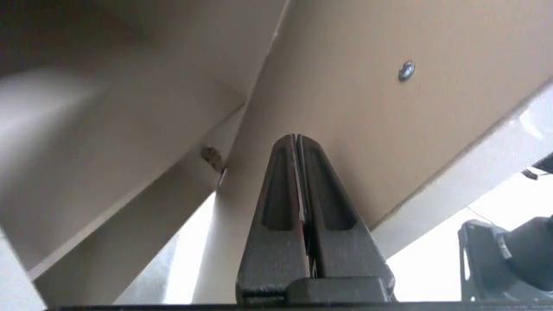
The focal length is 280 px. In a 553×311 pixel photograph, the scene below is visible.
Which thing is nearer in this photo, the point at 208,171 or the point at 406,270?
the point at 208,171

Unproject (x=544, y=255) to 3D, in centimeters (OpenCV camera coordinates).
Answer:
(33.3, 12.1, 34.4)

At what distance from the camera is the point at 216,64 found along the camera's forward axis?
1.497 feet

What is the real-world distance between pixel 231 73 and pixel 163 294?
49.3 centimetres

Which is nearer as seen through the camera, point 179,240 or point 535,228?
point 535,228

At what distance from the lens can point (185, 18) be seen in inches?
16.84

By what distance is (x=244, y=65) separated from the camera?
0.443 m

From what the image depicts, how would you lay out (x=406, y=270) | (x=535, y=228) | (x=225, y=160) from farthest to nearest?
1. (x=406, y=270)
2. (x=225, y=160)
3. (x=535, y=228)

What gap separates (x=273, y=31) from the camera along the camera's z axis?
1.309 ft

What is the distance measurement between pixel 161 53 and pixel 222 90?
0.385ft

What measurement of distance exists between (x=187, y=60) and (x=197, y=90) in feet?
0.230

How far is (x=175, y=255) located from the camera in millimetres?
674

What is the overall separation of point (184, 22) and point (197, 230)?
501mm

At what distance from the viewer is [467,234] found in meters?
0.415

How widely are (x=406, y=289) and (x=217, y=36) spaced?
0.842 metres

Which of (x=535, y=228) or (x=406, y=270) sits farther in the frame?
(x=406, y=270)

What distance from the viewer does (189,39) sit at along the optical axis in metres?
0.445

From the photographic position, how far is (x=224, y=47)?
1.429 ft

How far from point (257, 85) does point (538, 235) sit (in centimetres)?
43.0

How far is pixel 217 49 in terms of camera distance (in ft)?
1.449

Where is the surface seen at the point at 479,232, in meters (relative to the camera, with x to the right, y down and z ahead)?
(0.301, 0.111, 0.411)

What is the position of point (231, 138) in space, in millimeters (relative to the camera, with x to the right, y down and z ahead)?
(-85, -36, 523)

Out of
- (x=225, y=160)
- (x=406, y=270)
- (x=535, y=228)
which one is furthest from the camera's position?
(x=406, y=270)
